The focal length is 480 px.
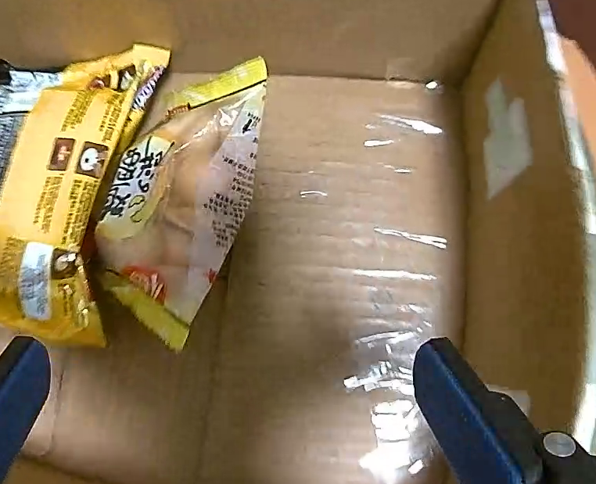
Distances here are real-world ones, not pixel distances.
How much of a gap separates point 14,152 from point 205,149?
106mm

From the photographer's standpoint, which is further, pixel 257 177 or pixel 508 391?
pixel 257 177

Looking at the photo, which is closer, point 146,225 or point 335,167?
point 146,225

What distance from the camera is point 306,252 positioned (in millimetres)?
232

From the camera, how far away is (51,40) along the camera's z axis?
0.748ft

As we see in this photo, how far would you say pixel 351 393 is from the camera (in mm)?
216

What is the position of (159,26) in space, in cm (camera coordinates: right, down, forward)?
(-6.7, -10.8, 21.9)

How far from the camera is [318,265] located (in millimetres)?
231

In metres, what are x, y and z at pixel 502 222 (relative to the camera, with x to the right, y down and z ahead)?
(0.084, -0.007, 0.186)

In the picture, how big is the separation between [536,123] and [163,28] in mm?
179

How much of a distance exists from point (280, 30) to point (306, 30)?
0.043 ft

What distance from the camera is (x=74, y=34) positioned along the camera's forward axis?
22.3 cm

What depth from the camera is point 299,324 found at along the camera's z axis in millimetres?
225

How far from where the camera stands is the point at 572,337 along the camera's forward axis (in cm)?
12.5

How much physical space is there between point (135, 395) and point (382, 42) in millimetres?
211

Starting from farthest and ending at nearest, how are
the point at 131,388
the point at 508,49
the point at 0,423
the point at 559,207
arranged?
the point at 131,388
the point at 508,49
the point at 559,207
the point at 0,423

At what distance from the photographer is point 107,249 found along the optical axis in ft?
0.654

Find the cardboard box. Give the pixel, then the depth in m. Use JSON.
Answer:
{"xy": [508, 53], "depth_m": 0.178}
